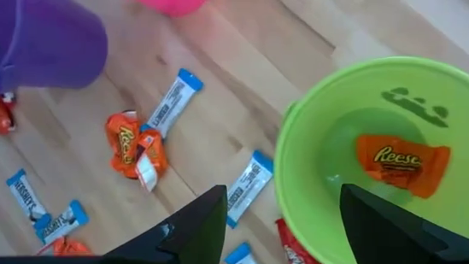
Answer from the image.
Q: How far must the end effector travel sideways and vertically to aim directly at the green cup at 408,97? Use a full sentence.
A: In the plane at right angles to the fingers, the tool must move to align with the green cup by 11 cm right and 2 cm up.
Q: Along the gripper's pointing direction, how far is the fingertip plane from the orange wrapper at 405,163? Use a full sentence.
A: Projected onto the approach axis, the distance from the fingertips to the orange wrapper at 405,163 comes to 14 cm.
Q: My fingers vs the orange wrapper at 405,163: how far apart, left to right? Use a full sentence.
A: Compared with the fingertips, the orange wrapper at 405,163 sits off to the side by 12 cm right.
Q: What forward distance along the gripper's axis separates the fingertips from the green cup? Use a full sentence.
A: Only counting the approach direction, the green cup is forward of the fingertip plane by 13 cm.
